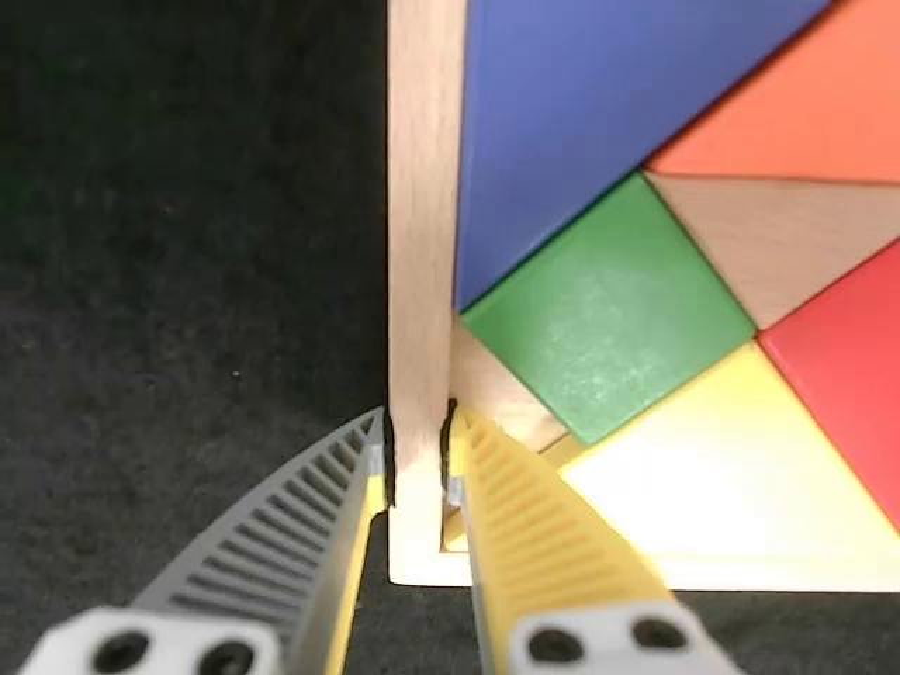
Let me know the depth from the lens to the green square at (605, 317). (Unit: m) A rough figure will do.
Around 0.10 metres.
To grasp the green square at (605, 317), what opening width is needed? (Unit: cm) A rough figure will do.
Something like 3 centimetres.
